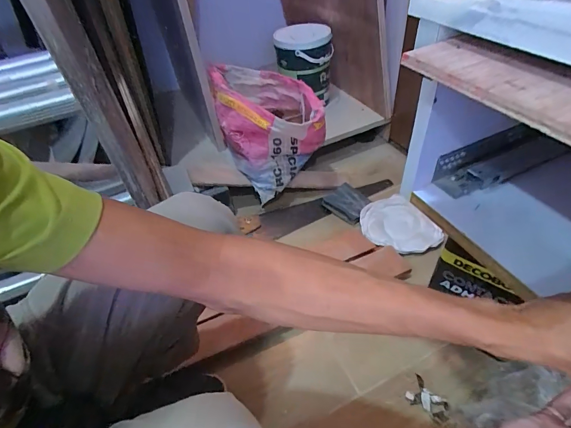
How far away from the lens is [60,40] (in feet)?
1.196

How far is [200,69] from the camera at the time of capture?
0.855 meters

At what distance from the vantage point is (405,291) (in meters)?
0.283

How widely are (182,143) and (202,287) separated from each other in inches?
32.87

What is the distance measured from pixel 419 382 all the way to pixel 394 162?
2.189ft

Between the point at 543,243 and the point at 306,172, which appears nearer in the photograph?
the point at 543,243

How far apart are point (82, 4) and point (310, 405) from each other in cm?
90.9

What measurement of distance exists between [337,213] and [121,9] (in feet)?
2.194

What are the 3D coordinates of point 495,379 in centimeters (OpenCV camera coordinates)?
(35.2, 27.7, 55.4)

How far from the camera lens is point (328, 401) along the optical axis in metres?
0.575

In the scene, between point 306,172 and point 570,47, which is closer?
point 570,47

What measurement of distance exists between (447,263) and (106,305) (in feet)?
1.616

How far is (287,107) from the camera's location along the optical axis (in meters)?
0.970

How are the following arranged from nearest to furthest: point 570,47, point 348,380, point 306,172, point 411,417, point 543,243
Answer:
point 570,47
point 543,243
point 411,417
point 348,380
point 306,172

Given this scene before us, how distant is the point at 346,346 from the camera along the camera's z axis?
639mm

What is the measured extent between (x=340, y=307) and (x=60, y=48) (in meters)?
0.402

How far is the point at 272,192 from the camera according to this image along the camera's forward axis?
2.902 ft

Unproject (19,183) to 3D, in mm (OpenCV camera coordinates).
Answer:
(-163, -19, 203)

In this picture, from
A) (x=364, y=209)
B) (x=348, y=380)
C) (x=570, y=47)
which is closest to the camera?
(x=570, y=47)

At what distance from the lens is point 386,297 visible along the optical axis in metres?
0.282

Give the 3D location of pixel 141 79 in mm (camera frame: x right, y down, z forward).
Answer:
(-331, -310, 763)

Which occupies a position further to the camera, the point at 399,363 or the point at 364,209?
the point at 364,209

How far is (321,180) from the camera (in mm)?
968
